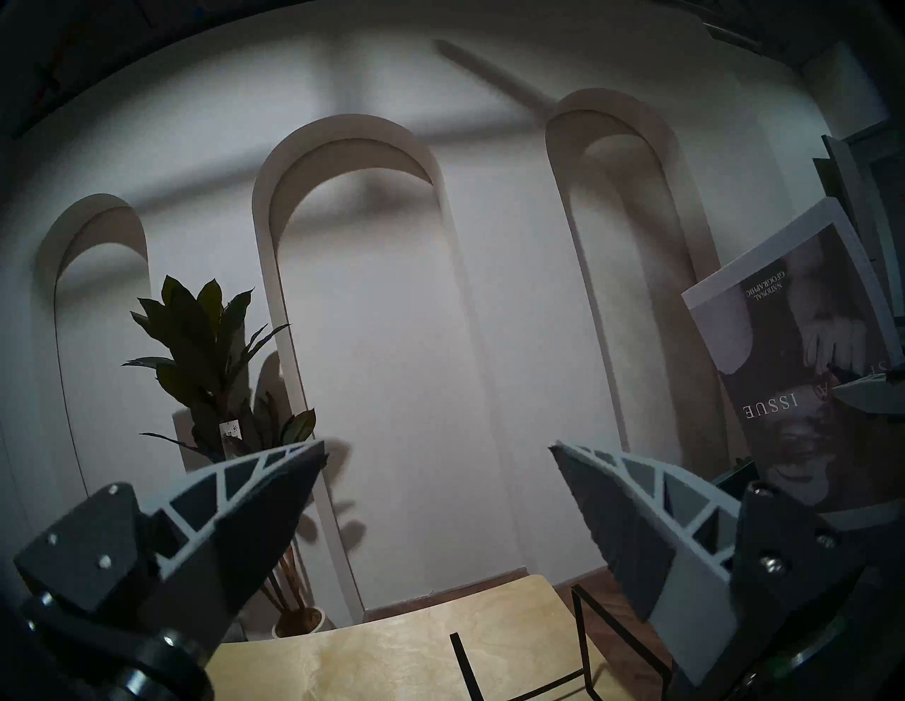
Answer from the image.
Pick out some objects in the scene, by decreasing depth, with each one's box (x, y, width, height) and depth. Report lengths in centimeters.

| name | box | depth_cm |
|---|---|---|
| green potted plant | [261, 544, 74, 95] | 116.6 |
| green potted plant | [124, 276, 192, 186] | 101.0 |

